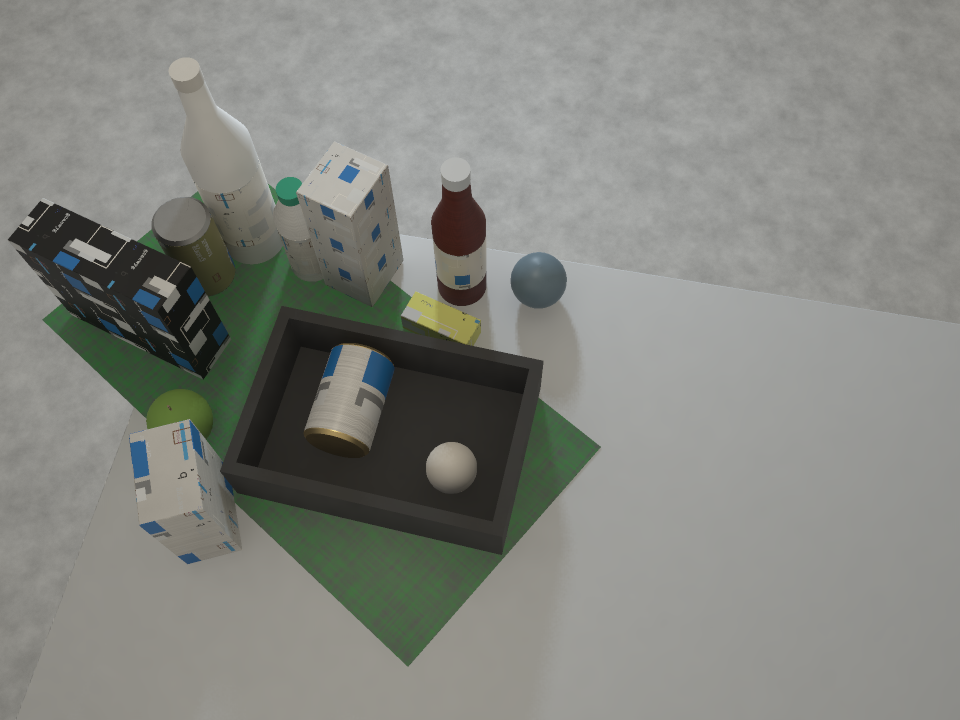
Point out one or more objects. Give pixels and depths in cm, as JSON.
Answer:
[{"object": "can", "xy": [349, 400], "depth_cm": 101.0}]

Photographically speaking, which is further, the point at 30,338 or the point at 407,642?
the point at 30,338

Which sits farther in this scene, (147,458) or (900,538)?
(900,538)

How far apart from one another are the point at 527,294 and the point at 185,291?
37.8 centimetres

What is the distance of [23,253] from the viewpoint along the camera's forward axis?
1.008 m

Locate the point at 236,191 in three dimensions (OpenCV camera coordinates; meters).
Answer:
(-0.268, -0.185, 1.041)

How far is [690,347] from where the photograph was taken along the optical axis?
3.668 feet

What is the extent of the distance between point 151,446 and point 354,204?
1.028 feet

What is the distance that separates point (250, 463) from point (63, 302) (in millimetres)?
310

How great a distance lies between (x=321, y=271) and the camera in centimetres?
112.9

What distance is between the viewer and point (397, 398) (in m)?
1.090

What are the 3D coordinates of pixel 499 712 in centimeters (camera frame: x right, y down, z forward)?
(2.0, 35.3, 94.7)

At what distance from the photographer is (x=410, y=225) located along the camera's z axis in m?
2.162

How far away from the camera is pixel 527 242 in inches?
84.18

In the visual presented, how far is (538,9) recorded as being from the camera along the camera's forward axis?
243.9 centimetres

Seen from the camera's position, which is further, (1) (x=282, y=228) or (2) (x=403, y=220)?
(2) (x=403, y=220)

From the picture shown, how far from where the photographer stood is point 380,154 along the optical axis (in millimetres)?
2248

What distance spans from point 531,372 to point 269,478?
0.975ft
